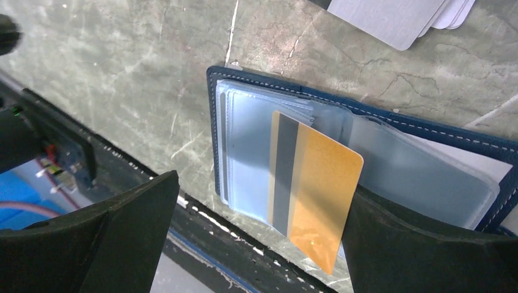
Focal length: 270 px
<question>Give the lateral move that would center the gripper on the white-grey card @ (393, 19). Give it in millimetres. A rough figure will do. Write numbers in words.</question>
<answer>Fifty-four millimetres right.</answer>
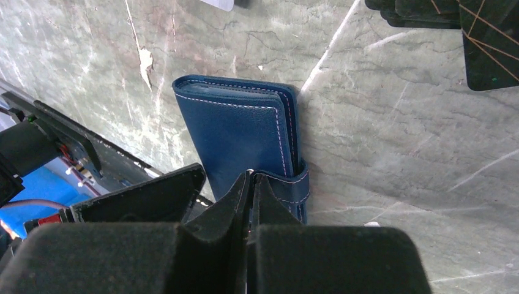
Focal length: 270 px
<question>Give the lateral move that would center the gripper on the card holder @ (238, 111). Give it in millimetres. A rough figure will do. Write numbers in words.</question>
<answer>Seven millimetres left.</answer>
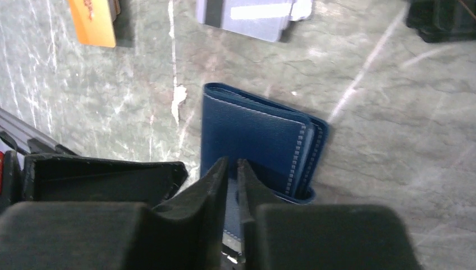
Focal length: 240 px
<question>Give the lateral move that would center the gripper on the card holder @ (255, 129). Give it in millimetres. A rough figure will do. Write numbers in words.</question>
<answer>Thirteen millimetres right.</answer>
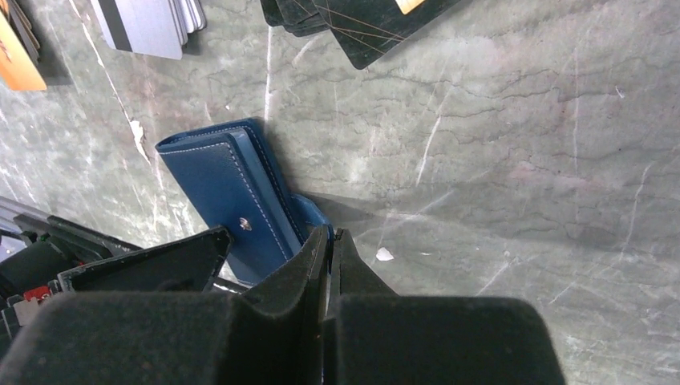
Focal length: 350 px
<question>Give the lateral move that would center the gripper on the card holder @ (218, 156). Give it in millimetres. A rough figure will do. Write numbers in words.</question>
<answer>Fifty-five millimetres left.</answer>
